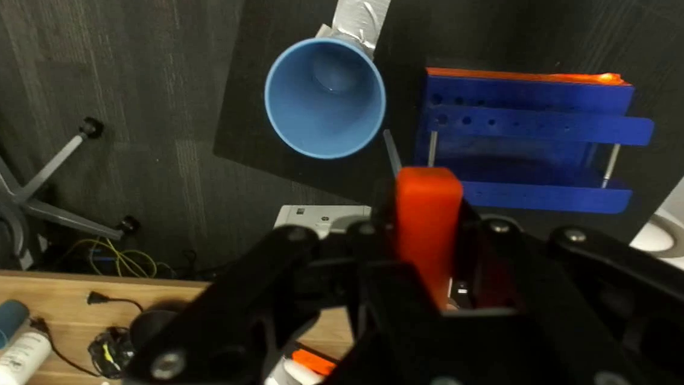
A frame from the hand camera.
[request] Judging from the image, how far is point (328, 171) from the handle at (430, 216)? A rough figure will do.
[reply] ~39 cm.
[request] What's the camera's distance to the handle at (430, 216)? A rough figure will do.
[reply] ~14 cm.
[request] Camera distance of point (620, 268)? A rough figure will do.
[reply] ~11 cm.
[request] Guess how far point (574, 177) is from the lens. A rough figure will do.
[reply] ~44 cm.
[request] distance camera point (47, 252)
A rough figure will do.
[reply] ~158 cm.
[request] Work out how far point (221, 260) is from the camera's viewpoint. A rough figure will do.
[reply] ~158 cm.
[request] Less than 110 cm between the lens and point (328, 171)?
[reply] Yes.
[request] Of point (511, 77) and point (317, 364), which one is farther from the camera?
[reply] Point (317, 364).
